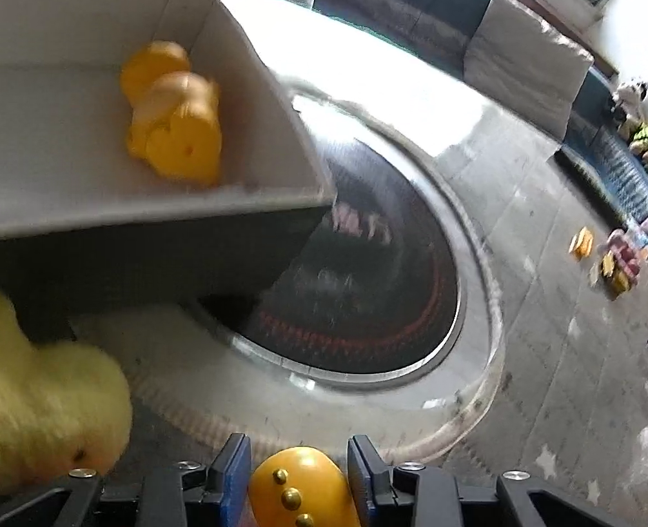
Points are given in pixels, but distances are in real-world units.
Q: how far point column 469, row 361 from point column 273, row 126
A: 0.187 meters.
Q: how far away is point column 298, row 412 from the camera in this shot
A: 0.214 meters.
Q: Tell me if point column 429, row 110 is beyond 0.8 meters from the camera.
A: No.
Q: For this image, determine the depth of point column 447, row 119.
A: 0.513 meters.
